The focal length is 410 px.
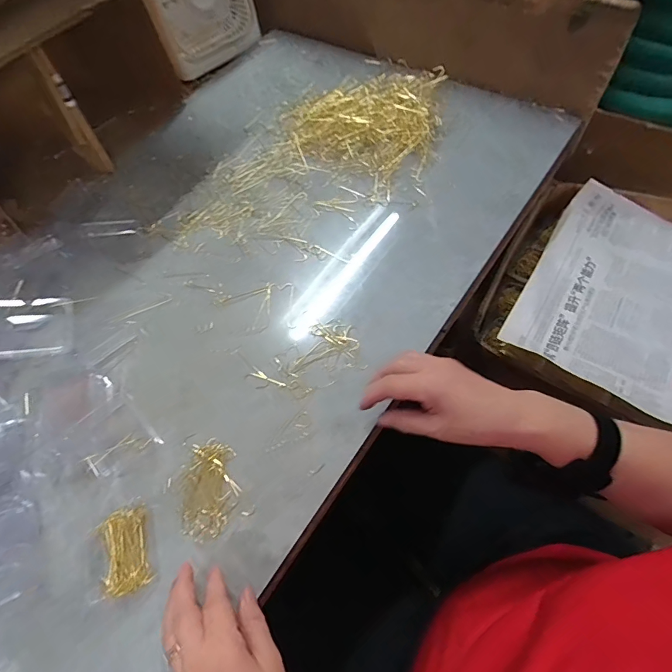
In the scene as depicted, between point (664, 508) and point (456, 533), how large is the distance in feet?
0.917

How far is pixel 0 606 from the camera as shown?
0.373m

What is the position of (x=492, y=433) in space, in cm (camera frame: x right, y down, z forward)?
(13.1, 8.1, 34.6)

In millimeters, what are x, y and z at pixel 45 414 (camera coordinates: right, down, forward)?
(-321, 87, 457)

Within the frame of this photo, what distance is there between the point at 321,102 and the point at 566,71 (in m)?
0.365

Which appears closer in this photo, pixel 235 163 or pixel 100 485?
pixel 100 485

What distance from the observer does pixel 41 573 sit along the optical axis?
1.276 feet

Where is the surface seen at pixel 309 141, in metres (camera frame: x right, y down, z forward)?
(-0.041, -0.300, 0.639)

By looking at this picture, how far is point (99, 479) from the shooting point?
1.413 ft

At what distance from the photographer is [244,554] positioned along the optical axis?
38.2 cm

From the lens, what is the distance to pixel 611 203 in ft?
2.088

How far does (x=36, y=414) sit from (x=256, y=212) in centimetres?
36.7

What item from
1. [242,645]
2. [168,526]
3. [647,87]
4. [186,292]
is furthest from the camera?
[647,87]

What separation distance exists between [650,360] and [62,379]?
719 millimetres

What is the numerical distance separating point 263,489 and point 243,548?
0.054 m

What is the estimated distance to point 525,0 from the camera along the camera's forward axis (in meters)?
0.535

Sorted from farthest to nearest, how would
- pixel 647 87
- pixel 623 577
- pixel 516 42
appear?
pixel 647 87 → pixel 516 42 → pixel 623 577

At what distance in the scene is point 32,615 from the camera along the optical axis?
37.5 centimetres

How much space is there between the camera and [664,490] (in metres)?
0.338

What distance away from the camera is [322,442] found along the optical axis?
1.382ft

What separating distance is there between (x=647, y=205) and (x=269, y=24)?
783 mm

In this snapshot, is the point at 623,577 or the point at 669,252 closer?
the point at 623,577

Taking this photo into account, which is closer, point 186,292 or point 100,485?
point 100,485
